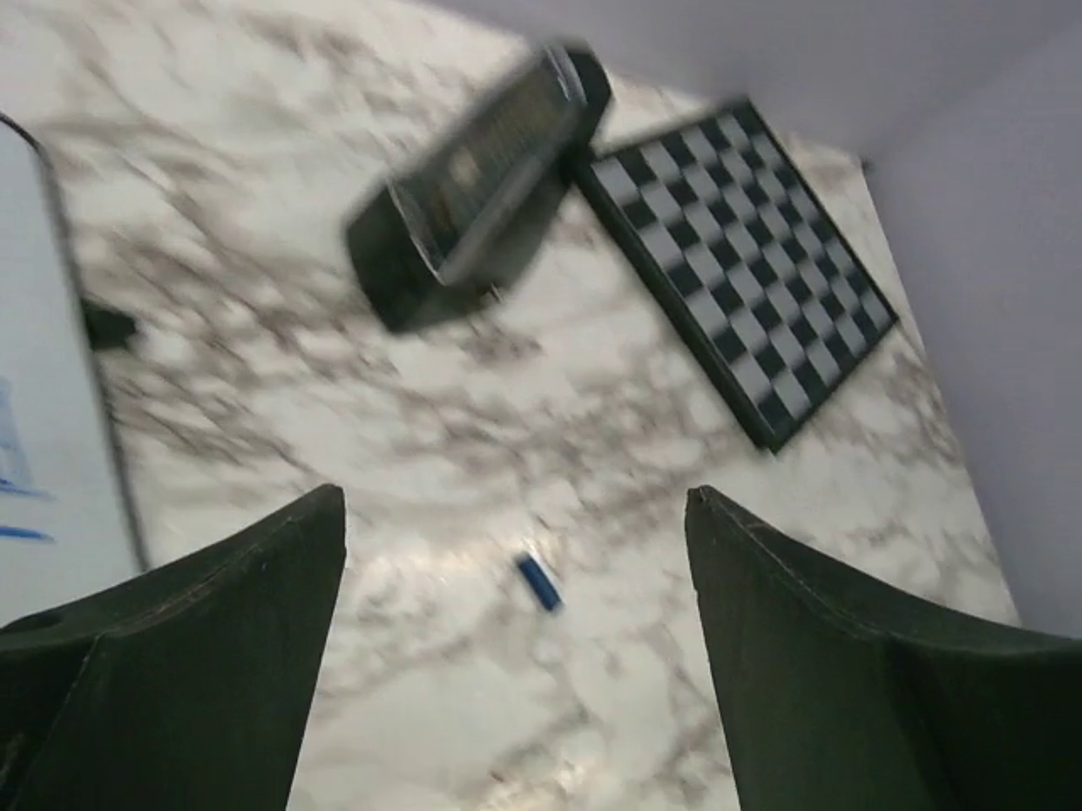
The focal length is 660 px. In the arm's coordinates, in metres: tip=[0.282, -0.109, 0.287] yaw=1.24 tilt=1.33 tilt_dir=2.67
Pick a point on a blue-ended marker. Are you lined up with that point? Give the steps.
Blue-ended marker: pixel (531, 570)
Spot straight below the gripper: (293, 622)
Gap right in the picture ≈ 0.146 m
Gap up in the picture ≈ 0.042 m
Picture right, in the arm's axes = (cos(yaw), sin(yaw)) = (cos(1.24), sin(1.24)) = (0.325, 0.946)
Picture up, in the arm's axes = (-sin(yaw), cos(yaw)) = (-0.946, 0.325)
Move = gap right × picture right + gap up × picture up = 0.146 × (0.325, 0.946) + 0.042 × (-0.946, 0.325) = (0.008, 0.152) m
Target = tip + move = (0.282, -0.109) + (0.008, 0.152) = (0.290, 0.043) m
Length of the move = √(0.008² + 0.152²) = 0.152 m
Lined up (within 0.02 m)? 0.152 ≥ 0.02, so no
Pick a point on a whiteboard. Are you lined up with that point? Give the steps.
Whiteboard: pixel (70, 544)
Spot straight below the gripper: (293, 622)
Gap right in the picture ≈ -0.108 m
Gap up in the picture ≈ 0.021 m
Picture right, in the arm's axes = (cos(yaw), sin(yaw)) = (cos(1.24), sin(1.24)) = (0.325, 0.946)
Picture up, in the arm's axes = (-sin(yaw), cos(yaw)) = (-0.946, 0.325)
Move = gap right × picture right + gap up × picture up = -0.108 × (0.325, 0.946) + 0.021 × (-0.946, 0.325) = (-0.055, -0.095) m
Target = tip + move = (0.282, -0.109) + (-0.055, -0.095) = (0.227, -0.204) m
Length of the move = √((-0.055)² + (-0.095)²) = 0.110 m
Lined up (within 0.02 m)? 0.110 ≥ 0.02, so no
